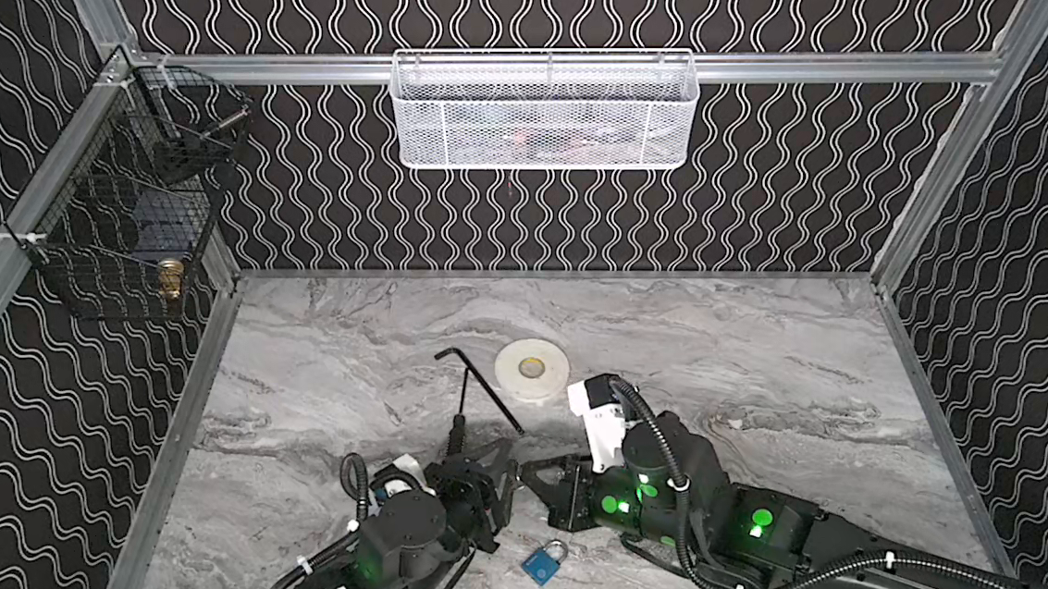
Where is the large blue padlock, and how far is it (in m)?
(540, 566), 0.890 m
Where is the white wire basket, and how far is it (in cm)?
(556, 99), 60.4 cm
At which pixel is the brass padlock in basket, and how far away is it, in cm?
(170, 269), 82.5 cm
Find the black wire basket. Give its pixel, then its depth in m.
(127, 216), 0.947 m
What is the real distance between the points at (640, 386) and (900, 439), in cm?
38.5
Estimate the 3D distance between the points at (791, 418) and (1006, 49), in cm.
56.8
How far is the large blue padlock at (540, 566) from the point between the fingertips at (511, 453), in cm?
20.6
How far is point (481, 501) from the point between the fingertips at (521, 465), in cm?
6.4
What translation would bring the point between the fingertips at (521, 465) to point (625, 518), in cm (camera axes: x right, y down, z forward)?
9.2, 2.8, -10.8
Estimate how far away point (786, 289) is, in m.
1.204
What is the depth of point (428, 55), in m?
0.963
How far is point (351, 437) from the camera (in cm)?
102.1
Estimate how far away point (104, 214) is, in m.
0.926
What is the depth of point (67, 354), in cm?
83.3
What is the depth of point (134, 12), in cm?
90.2
